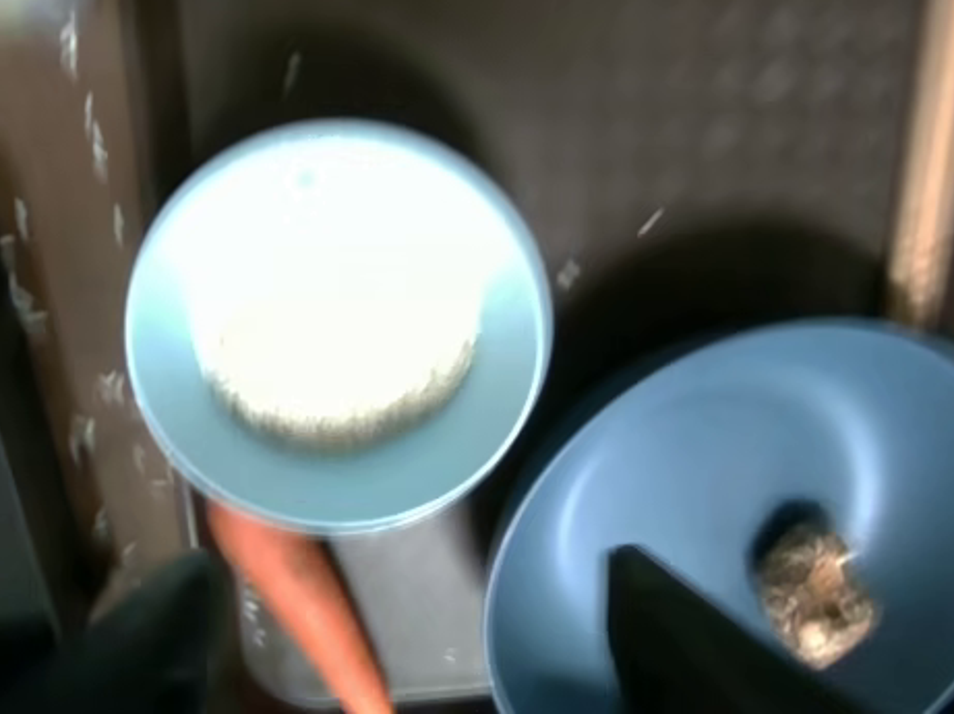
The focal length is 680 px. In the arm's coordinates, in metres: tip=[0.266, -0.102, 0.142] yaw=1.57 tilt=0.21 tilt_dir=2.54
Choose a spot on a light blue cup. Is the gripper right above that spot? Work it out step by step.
Light blue cup: at (344, 166)
Spot straight below the gripper: (359, 326)
Gap right in the picture ≈ -0.004 m
Gap up in the picture ≈ 0.053 m
Picture right, in the arm's axes = (cos(yaw), sin(yaw)) = (cos(1.57), sin(1.57)) = (0.001, 1.000)
Picture up, in the arm's axes = (-sin(yaw), cos(yaw)) = (-1.000, 0.001)
Move = gap right × picture right + gap up × picture up = -0.004 × (0.001, 1.000) + 0.053 × (-1.000, 0.001) = (-0.053, -0.004) m
New position = tip + move = (0.266, -0.102) + (-0.053, -0.004) = (0.213, -0.106) m
Length of the move = √((-0.053)² + (-0.004)²) = 0.053 m
Lined up (within 0.02 m)? 0.053 ≥ 0.02, so no
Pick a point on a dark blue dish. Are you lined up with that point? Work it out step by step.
Dark blue dish: at (835, 417)
Spot straight below the gripper: (359, 326)
Gap right in the picture ≈ 0.184 m
Gap up in the picture ≈ -0.040 m
Picture right, in the arm's axes = (cos(yaw), sin(yaw)) = (cos(1.57), sin(1.57)) = (0.001, 1.000)
Picture up, in the arm's axes = (-sin(yaw), cos(yaw)) = (-1.000, 0.001)
Move = gap right × picture right + gap up × picture up = 0.184 × (0.001, 1.000) + (-0.040) × (-1.000, 0.001) = (0.040, 0.184) m
New position = tip + move = (0.266, -0.102) + (0.040, 0.184) = (0.306, 0.082) m
Length of the move = √(0.040² + 0.184²) = 0.188 m
Lined up (within 0.02 m)? 0.188 ≥ 0.02, so no
